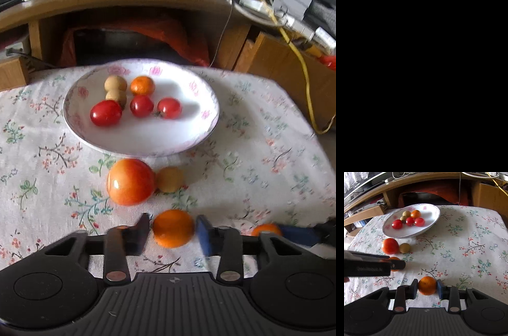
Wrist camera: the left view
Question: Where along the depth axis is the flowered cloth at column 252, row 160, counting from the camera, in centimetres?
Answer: 22.6 cm

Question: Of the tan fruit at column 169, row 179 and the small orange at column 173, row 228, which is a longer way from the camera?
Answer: the tan fruit

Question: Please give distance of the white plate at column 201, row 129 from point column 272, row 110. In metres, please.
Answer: 0.176 m

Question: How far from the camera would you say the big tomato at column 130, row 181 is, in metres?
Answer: 0.149 m

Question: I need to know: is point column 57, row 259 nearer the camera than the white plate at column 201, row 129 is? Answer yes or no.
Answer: yes

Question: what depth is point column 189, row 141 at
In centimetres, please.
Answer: 20.5 cm

